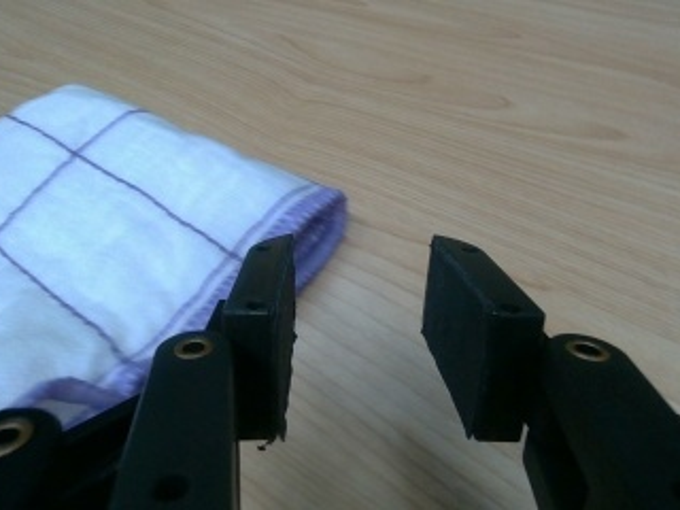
1. Of the point at (358, 460) and the cloth at (56, 245), which has the smaller depth? Reply in plain English.
When the point at (358, 460) and the cloth at (56, 245) are compared by distance to the camera, the closer is the point at (358, 460).
2. Of the point at (434, 166) and the point at (304, 409), which has the smaller depth? Reply in plain English.
When the point at (434, 166) and the point at (304, 409) are compared by distance to the camera, the closer is the point at (304, 409).
3. Of the point at (630, 336) and the point at (489, 213), which has the smaller depth? Reply in plain English.
When the point at (630, 336) and the point at (489, 213) are compared by distance to the camera, the closer is the point at (630, 336).
4. Of the point at (24, 92) and the point at (217, 224), which has the smaller depth? Reply in plain English.
When the point at (24, 92) and the point at (217, 224) are compared by distance to the camera, the closer is the point at (217, 224).
5. The point at (358, 460) is how far from the cloth at (56, 245)? Roughly is fine. Reply in plain English.
As the crow flies, the cloth at (56, 245) to the point at (358, 460) is 12 centimetres.
